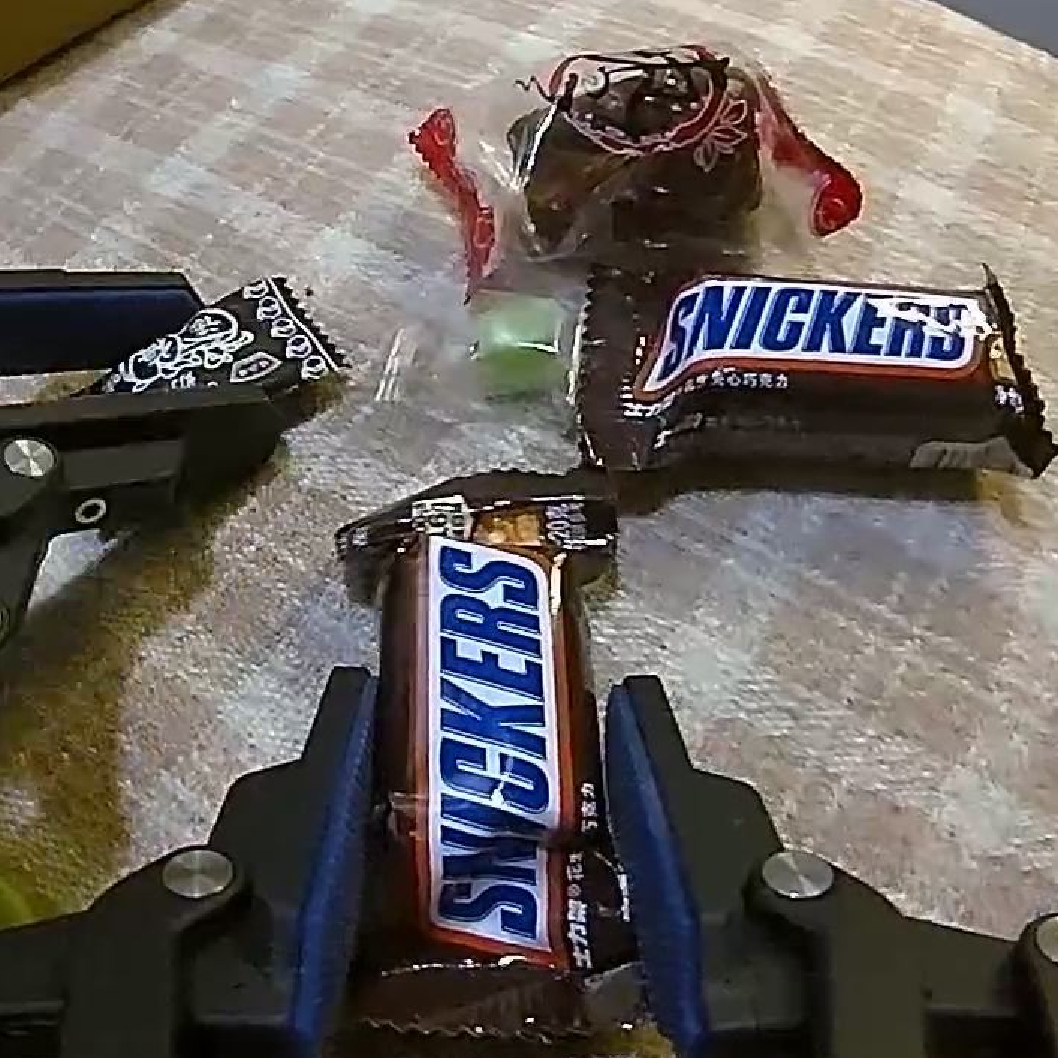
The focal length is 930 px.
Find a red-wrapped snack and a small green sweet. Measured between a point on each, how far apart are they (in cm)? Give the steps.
Red-wrapped snack: at (647, 159), depth ≈ 14.8 cm
Small green sweet: at (523, 334), depth ≈ 14.9 cm
Difference in the image plane ≈ 3.7 cm
Depth difference = 14.9 - 14.8 = 0.1 cm
Total distance = √(difference in the image plane² + depth difference²) = √(3.7² + 0.1²) = 3.7 cm
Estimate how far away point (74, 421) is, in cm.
12.2
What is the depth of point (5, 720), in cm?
13.1
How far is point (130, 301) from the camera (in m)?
0.152
